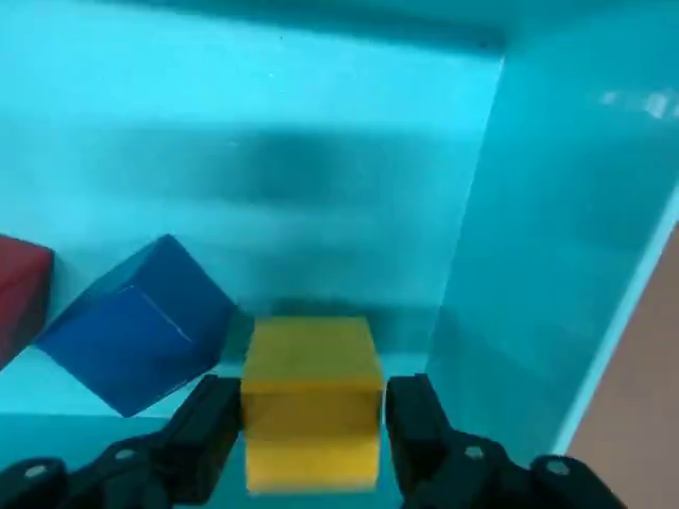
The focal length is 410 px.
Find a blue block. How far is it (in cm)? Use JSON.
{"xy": [137, 323], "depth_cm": 15.4}
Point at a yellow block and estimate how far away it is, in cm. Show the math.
Position in the image: (312, 382)
Edge pixels: (242, 405), (380, 405)
Span in pixels = 380 − 242 = 138 px
Actual span ≈ 4.6 cm
Depth = focal length × actual span ÷ span in pixels = 410 × 4.6 ÷ 138 = 13.7 cm
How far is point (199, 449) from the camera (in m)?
0.102
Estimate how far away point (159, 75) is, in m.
0.164
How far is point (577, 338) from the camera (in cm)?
12.6
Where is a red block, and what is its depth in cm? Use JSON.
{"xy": [21, 292], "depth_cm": 17.2}
